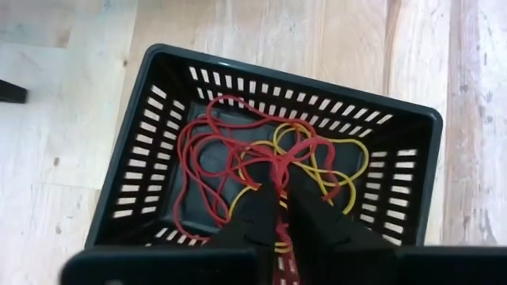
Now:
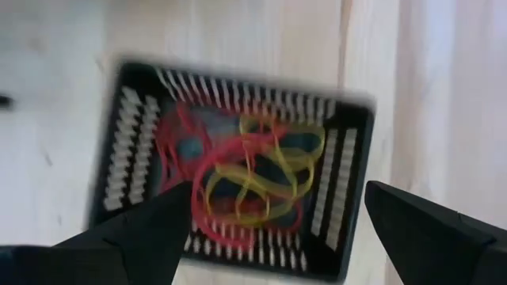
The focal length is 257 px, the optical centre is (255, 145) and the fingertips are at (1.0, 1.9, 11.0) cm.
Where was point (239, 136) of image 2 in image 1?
[271, 145]
